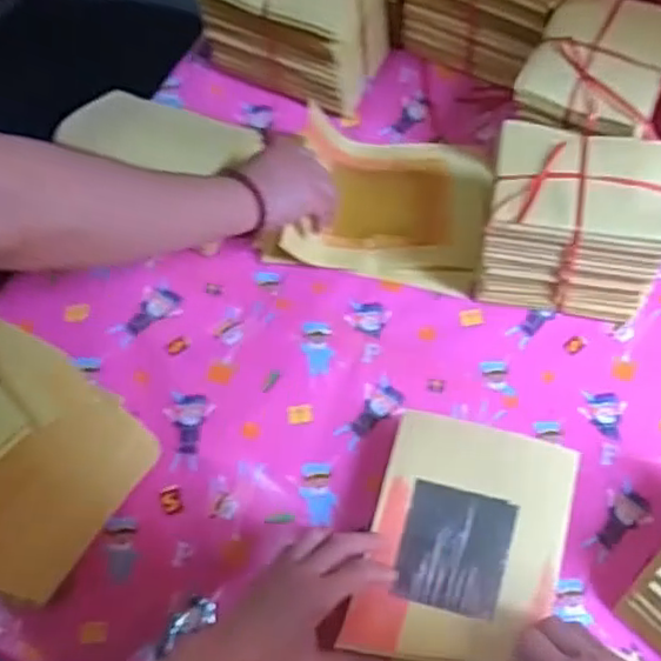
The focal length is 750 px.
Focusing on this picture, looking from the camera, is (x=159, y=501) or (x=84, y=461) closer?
(x=84, y=461)

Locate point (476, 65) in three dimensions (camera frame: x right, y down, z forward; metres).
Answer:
(0.170, -0.299, 0.878)

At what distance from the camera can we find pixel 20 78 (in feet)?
4.96

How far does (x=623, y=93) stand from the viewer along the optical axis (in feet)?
2.35

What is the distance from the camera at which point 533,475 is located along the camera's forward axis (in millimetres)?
605

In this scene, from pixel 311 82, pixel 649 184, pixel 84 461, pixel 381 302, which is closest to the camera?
pixel 84 461

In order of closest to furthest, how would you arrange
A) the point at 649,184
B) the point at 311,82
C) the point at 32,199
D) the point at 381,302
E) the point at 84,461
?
the point at 32,199 → the point at 84,461 → the point at 649,184 → the point at 381,302 → the point at 311,82

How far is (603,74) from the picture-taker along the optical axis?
0.72m

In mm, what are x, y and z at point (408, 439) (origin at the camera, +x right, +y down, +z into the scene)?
(68, 94, 631)

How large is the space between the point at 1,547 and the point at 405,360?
0.38m

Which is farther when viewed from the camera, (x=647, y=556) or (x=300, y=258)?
(x=300, y=258)

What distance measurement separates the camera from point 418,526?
60.3 centimetres

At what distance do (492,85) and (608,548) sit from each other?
54.4cm

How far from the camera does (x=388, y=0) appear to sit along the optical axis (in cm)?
87.3

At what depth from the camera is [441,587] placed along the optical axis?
1.891 feet

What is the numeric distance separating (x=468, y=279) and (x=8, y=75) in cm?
108.8

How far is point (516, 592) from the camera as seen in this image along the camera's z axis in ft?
1.87

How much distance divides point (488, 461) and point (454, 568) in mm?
94

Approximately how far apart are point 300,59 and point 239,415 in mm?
392

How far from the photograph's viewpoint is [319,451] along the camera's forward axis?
69.3 cm

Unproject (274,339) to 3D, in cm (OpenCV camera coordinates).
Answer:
(-5.3, 1.1, 75.7)

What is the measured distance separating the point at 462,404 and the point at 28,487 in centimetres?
37.7

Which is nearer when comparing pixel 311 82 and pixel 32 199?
pixel 32 199
